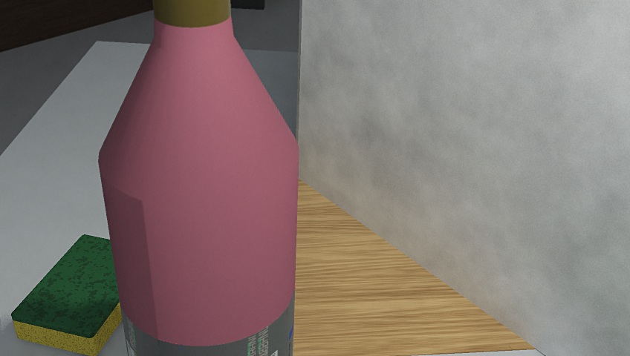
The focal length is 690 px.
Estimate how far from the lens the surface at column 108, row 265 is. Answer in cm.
55.0 cm.
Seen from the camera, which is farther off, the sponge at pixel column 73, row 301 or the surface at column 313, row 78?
The surface at column 313, row 78.
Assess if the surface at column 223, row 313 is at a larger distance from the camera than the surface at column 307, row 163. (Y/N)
N.
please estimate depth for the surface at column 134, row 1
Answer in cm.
334.1 cm.
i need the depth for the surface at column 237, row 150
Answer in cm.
27.5 cm.
